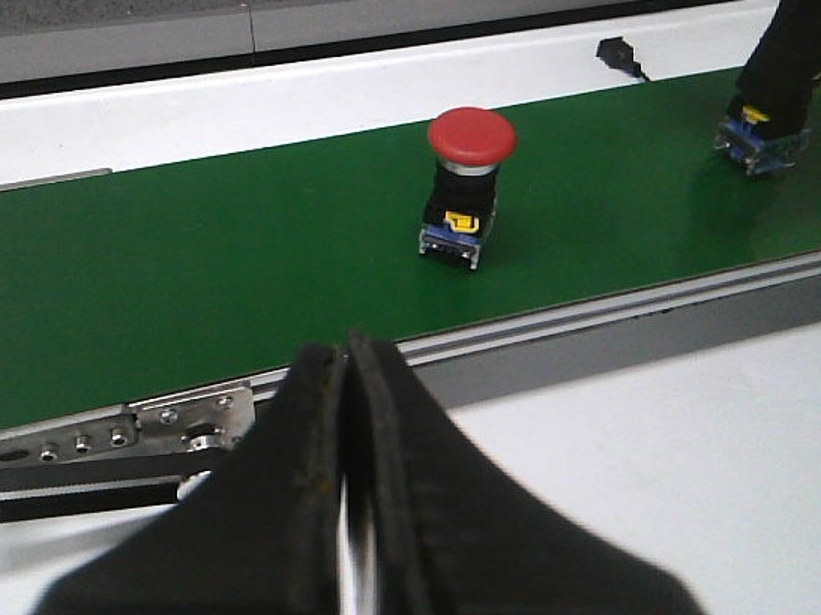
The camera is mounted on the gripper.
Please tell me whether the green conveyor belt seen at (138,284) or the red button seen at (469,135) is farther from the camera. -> The green conveyor belt.
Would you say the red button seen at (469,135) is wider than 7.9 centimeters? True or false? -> False.
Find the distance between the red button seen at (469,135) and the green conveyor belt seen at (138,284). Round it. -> 17 centimeters.
